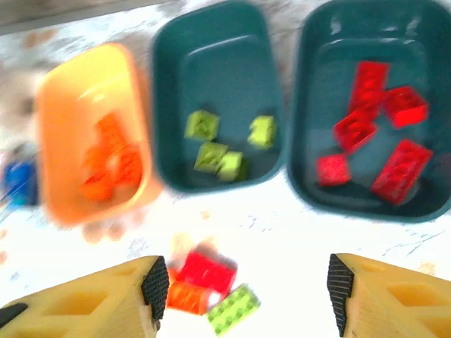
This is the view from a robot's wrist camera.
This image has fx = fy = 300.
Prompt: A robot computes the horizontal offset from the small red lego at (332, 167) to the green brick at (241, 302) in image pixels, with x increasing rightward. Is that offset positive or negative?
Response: Negative.

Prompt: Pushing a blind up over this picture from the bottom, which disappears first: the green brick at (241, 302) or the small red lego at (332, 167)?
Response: The green brick.

